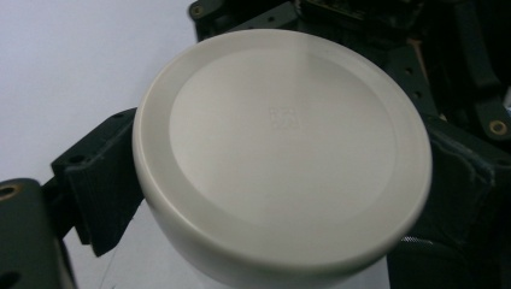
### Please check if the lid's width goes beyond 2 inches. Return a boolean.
True

